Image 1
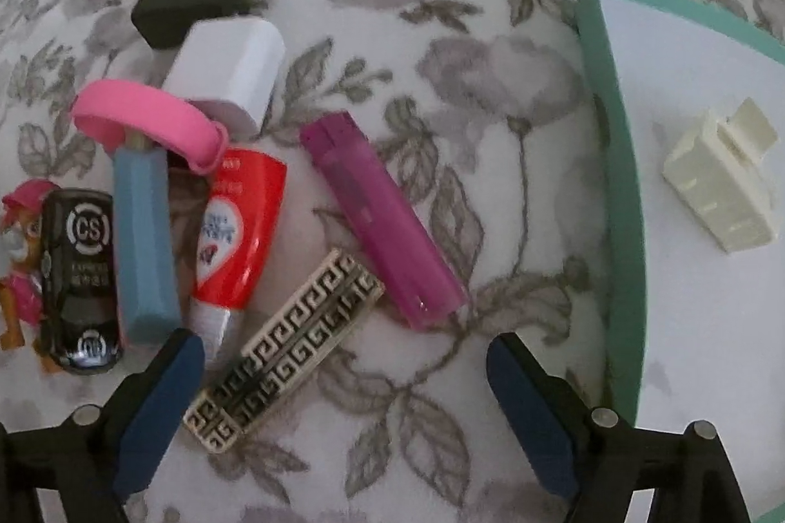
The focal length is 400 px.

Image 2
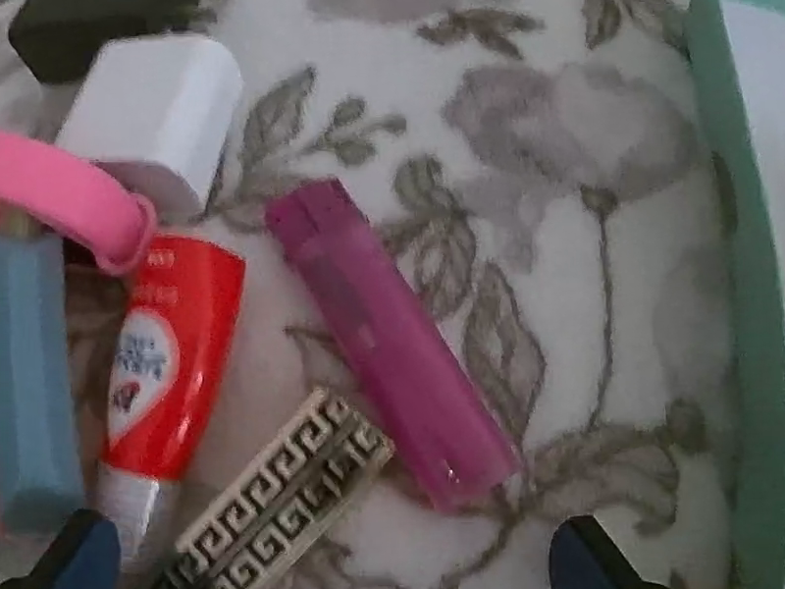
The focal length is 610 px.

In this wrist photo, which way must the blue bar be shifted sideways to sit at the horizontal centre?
right

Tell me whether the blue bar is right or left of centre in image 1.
left

